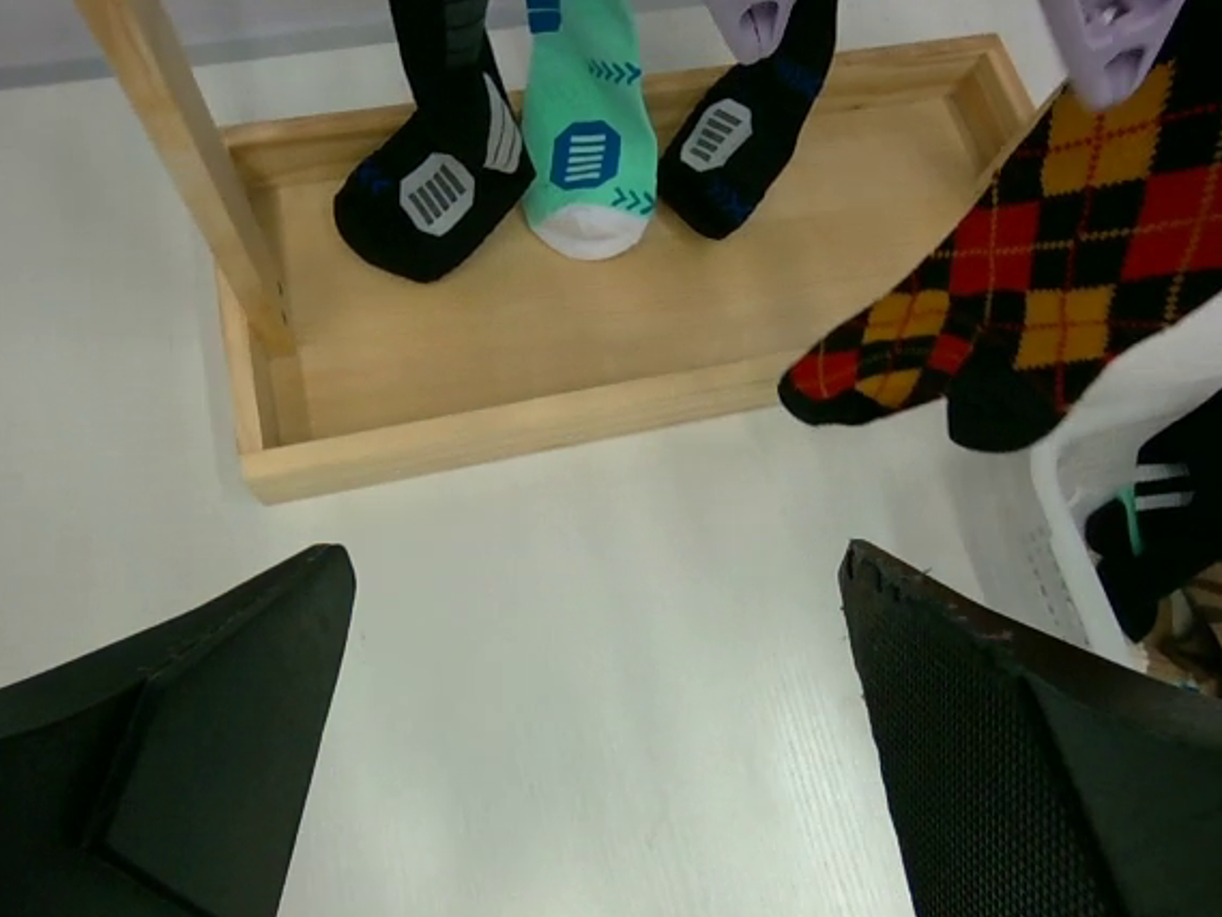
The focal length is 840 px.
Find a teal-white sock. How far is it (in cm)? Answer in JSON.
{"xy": [587, 132], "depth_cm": 54.2}
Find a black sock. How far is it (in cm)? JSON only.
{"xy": [735, 142], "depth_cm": 55.3}
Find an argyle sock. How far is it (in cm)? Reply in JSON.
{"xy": [1117, 220], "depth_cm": 22.6}
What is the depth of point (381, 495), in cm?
50.8
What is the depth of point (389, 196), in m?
0.531
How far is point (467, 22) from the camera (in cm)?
40.4
